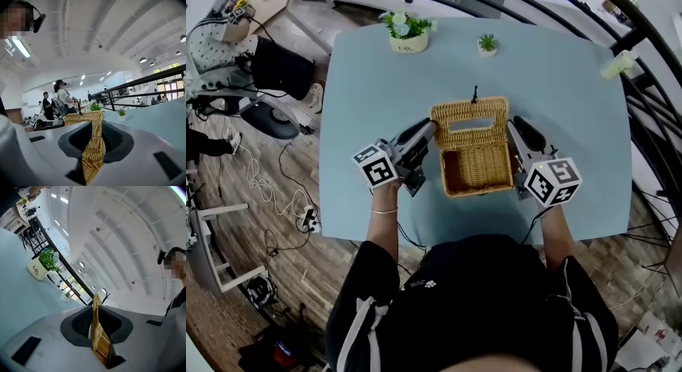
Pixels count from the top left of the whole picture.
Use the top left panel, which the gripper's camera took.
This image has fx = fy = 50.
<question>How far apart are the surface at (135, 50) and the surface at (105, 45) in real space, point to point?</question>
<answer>approximately 233 centimeters</answer>
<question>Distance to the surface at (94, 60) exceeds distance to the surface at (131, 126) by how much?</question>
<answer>approximately 265 centimeters</answer>
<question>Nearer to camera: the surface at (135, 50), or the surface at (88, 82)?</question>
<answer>the surface at (135, 50)</answer>
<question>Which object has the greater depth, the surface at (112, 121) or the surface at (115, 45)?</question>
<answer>the surface at (115, 45)</answer>
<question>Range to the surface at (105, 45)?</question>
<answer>approximately 271 centimeters</answer>
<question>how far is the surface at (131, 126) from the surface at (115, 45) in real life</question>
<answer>approximately 417 centimeters</answer>
